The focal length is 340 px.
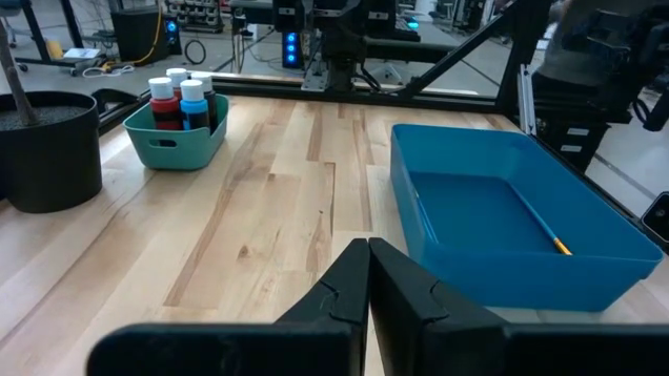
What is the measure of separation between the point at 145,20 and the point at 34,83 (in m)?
1.443

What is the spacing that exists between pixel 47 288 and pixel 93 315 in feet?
0.179

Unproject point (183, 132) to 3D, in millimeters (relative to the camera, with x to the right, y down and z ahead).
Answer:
(-181, -66, 411)

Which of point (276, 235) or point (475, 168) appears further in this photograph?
point (475, 168)

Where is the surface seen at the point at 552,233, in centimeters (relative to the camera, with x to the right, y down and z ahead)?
(23.9, 5.0, 36.8)

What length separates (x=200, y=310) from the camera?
0.266 metres

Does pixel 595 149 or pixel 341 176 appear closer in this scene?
pixel 341 176

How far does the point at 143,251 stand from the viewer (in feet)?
1.039

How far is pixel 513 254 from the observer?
245 mm

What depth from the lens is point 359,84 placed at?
2.558ft

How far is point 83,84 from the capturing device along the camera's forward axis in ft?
11.545

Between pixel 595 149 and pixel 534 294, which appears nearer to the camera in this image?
pixel 534 294

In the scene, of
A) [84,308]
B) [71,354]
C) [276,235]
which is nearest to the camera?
[71,354]

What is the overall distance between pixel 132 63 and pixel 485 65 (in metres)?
4.495

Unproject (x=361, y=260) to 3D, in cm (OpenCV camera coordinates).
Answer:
(0.7, 1.9, 8.6)

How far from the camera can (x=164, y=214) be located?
0.365 m

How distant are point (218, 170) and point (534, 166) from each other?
1.338ft

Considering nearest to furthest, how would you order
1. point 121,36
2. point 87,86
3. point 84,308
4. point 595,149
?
point 84,308 < point 595,149 < point 87,86 < point 121,36

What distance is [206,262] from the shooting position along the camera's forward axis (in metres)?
0.311

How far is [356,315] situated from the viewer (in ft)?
0.196

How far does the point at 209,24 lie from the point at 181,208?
19.946ft

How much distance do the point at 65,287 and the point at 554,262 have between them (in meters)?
0.385

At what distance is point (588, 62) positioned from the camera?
713 mm
